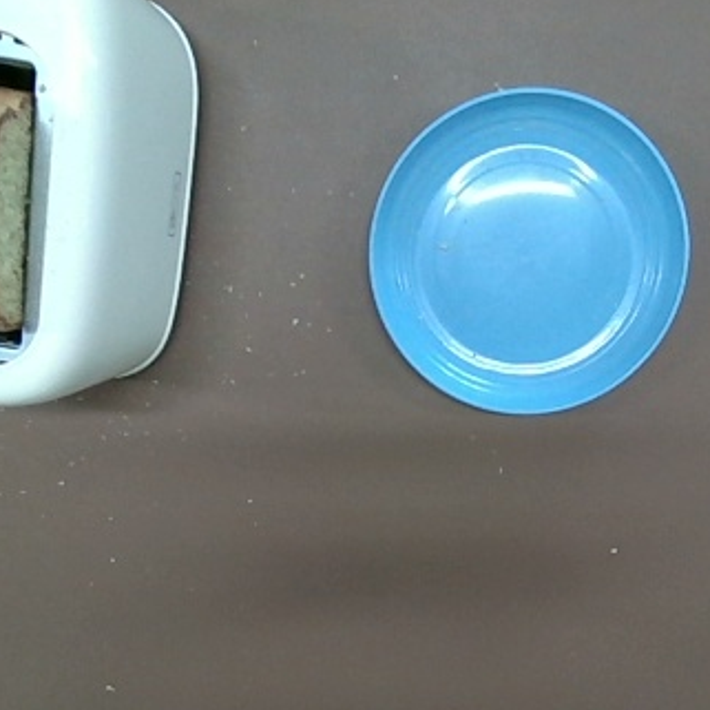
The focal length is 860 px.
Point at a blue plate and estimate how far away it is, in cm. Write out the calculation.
Position in the image: (531, 246)
Edges: (529, 89), (529, 412)
Span in pixels = 412 - 89 = 323 px
Actual span ≈ 19.6 cm
Depth = focal length * actual span / span in pixels = 860 * 19.6 / 323 = 52.2 cm
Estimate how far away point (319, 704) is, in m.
0.633
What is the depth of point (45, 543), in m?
0.603
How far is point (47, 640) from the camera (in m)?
0.621
